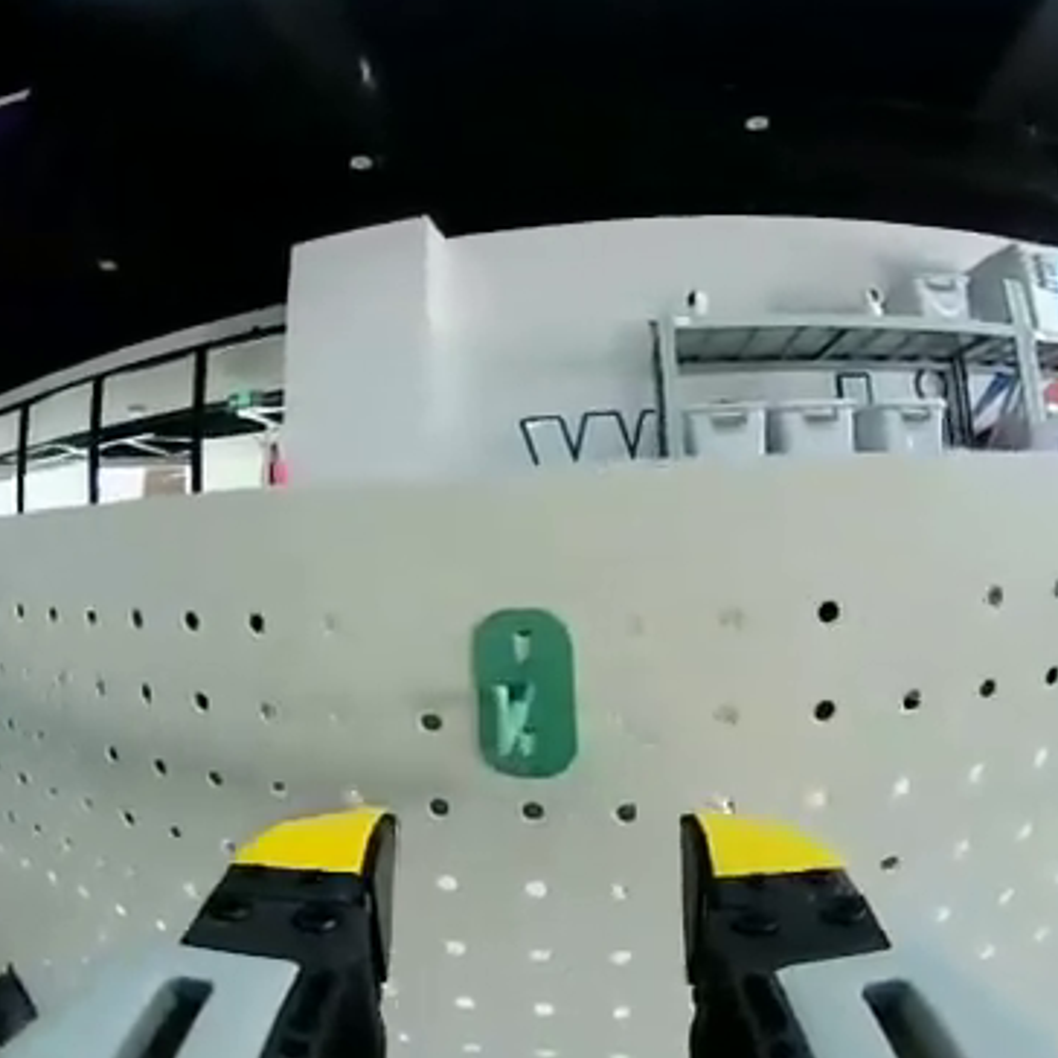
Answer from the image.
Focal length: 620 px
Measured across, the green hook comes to 2.4cm.
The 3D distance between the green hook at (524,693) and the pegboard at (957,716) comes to 11.9cm.
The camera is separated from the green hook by 14.9cm.
